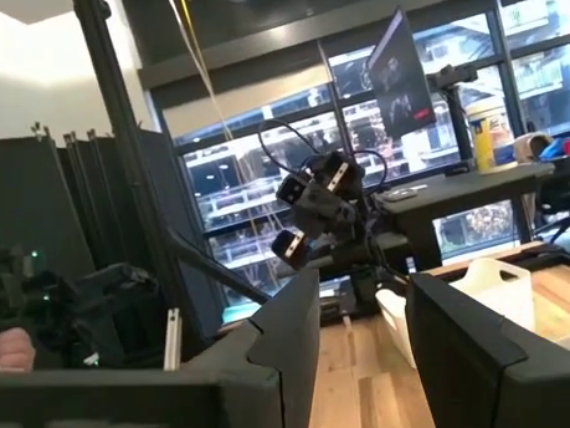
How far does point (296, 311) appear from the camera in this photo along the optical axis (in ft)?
0.26

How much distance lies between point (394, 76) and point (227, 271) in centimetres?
87.4

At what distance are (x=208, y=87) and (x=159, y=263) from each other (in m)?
3.30

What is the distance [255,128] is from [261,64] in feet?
1.94

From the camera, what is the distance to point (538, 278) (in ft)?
2.24

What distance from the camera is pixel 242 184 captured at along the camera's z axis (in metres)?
3.86

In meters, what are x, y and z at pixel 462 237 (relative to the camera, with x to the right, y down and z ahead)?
(1.514, 0.196, 3.286)

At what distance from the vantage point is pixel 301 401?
0.253 ft

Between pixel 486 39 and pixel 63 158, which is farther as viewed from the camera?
pixel 486 39

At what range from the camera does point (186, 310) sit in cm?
81.2

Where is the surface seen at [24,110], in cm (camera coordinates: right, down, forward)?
(-161.1, -64.5, 267.9)

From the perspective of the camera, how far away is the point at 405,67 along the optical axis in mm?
1174

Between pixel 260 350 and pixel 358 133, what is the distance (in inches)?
147.01

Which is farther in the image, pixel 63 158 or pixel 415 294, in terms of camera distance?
pixel 63 158

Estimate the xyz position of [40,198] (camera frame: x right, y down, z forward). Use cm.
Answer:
(-139.8, -8.9, 247.3)

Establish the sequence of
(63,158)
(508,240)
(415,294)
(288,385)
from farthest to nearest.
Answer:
(508,240) > (63,158) > (415,294) > (288,385)

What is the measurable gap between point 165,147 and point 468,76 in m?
2.99

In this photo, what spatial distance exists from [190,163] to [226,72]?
35.66 inches

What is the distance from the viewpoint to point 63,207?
260.4cm

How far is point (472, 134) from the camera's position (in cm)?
118.6

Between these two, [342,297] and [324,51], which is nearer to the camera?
[342,297]

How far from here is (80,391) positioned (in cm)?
3.7

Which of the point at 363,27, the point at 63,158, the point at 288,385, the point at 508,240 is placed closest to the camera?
the point at 288,385
